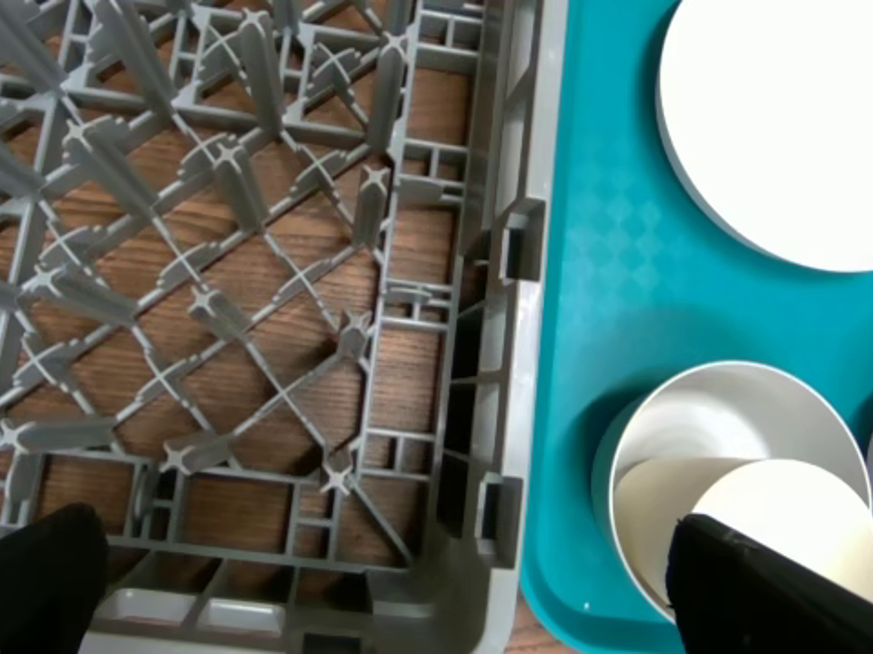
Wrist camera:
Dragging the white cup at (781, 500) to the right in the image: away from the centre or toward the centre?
away from the centre
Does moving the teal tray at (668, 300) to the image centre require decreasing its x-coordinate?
yes
